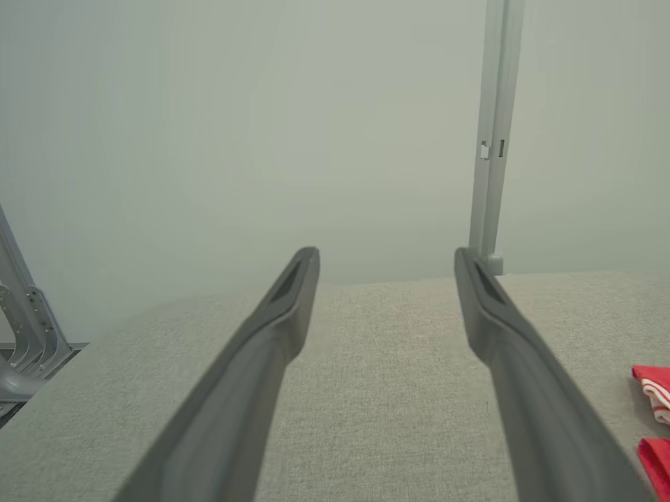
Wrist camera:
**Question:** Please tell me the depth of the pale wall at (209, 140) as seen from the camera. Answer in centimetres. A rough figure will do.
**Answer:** 67 cm

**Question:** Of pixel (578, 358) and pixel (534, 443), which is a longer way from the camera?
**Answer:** pixel (578, 358)

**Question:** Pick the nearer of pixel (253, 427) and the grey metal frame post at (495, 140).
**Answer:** pixel (253, 427)

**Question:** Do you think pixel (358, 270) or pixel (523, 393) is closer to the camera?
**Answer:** pixel (523, 393)

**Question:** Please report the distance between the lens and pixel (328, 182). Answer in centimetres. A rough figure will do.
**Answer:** 69 cm

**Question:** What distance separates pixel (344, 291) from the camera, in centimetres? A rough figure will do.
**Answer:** 45 cm

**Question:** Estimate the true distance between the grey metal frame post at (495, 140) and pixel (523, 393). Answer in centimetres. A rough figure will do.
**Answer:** 70 cm

